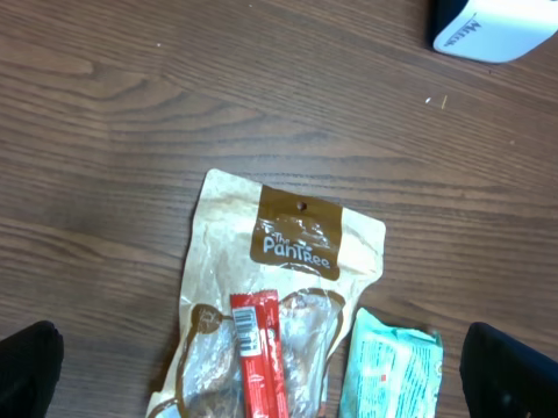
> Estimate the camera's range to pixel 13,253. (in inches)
About 9.7 inches.
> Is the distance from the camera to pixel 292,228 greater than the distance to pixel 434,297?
No.
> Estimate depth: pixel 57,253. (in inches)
About 10.0 inches.
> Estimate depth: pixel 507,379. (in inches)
About 3.0 inches.
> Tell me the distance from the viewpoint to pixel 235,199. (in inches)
About 11.0 inches.
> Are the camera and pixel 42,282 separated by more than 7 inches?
Yes.
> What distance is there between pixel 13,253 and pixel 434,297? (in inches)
About 13.1 inches.
